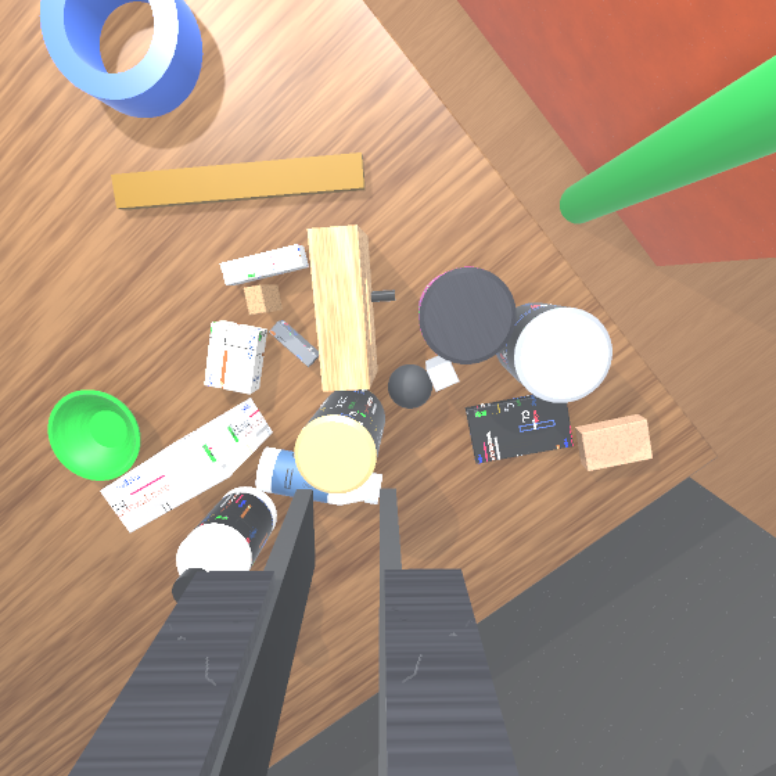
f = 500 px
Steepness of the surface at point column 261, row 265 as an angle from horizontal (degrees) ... 0°
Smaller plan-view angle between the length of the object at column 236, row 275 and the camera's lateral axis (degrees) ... 13°
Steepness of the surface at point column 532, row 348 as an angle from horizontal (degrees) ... 0°
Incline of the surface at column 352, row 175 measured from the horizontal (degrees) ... 0°
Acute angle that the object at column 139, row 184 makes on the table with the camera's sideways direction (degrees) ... 4°
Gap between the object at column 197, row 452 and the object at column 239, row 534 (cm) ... 3.2 cm
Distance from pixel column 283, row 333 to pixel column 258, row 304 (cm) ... 4.6 cm
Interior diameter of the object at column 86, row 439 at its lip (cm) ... 8.6 cm
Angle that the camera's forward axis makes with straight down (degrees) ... 12°
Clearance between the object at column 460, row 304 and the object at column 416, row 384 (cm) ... 2.6 cm
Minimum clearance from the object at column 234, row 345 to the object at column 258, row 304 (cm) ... 1.7 cm
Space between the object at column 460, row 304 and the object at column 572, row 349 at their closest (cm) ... 0.6 cm
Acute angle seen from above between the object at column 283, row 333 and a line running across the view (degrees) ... 42°
